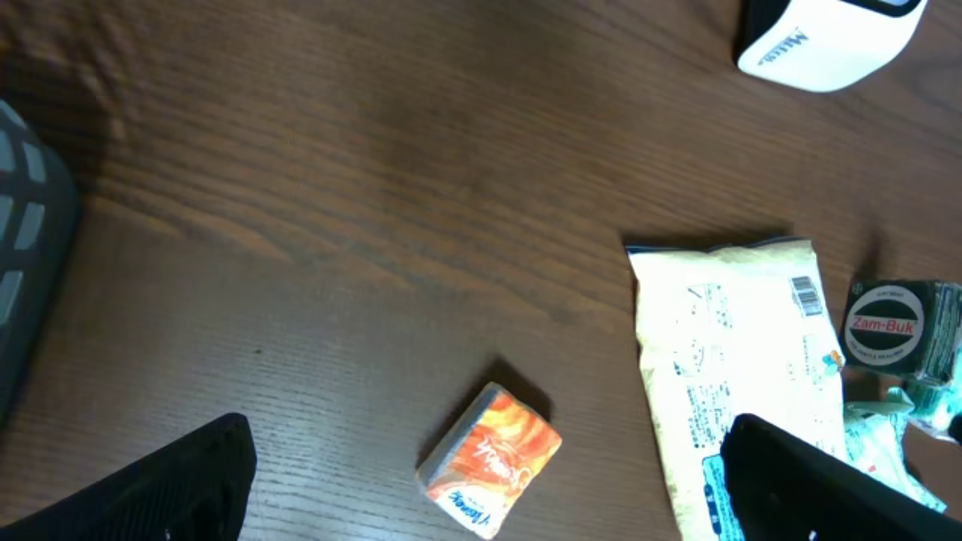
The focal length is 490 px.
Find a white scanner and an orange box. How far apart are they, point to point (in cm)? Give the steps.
White scanner: at (819, 42), depth ~ 30.0 cm
Orange box: at (496, 450), depth ~ 27.5 cm
Offset in the image plane ~ 31.6 cm
Depth offset = 30.0 - 27.5 = 2.5 cm
Straight-line distance = sqrt(offset in the image plane**2 + depth offset**2) = sqrt(31.6**2 + 2.5**2) = 31.7 cm
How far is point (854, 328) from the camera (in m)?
0.344
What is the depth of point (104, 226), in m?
0.265
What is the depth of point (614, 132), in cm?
32.3
